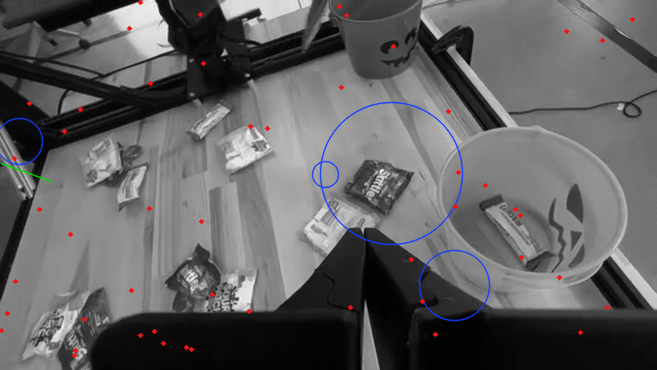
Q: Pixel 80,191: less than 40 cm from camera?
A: No.
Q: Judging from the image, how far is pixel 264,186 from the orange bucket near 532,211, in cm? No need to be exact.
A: 35
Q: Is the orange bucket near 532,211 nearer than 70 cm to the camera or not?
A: Yes.
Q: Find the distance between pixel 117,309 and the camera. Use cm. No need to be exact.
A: 43
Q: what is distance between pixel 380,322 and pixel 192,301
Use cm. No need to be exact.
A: 37
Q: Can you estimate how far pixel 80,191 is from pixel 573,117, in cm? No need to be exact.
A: 175
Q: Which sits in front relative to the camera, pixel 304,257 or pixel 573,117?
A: pixel 304,257
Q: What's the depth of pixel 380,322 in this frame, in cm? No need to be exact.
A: 8
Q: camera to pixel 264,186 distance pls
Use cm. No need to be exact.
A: 49
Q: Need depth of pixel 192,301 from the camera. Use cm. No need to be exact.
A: 39
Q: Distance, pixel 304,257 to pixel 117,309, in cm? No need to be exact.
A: 25
